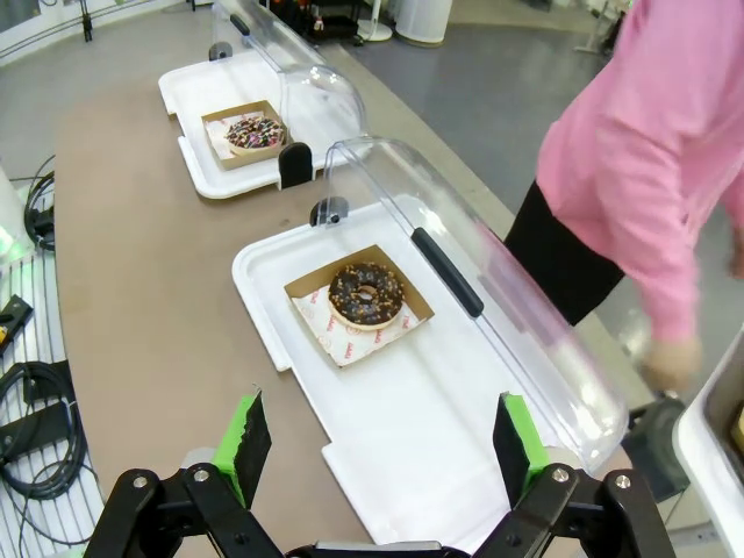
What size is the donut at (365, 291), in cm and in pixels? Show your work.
True size ≈ 9.2 cm
Edge pixels: (328, 296), (402, 296)
Size in pixels = 402 - 328 = 74 px
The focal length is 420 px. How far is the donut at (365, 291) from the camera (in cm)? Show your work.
Distance = focal length · true size / size in pixels = 420 · 9.2 / 74 = 52.2 cm
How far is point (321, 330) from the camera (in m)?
0.509
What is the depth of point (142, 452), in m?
0.400
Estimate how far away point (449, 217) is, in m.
0.403
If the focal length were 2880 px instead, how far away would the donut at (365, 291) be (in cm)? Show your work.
Distance = focal length · true size / size in pixels = 2880 · 9.2 / 74 = 358.1 cm
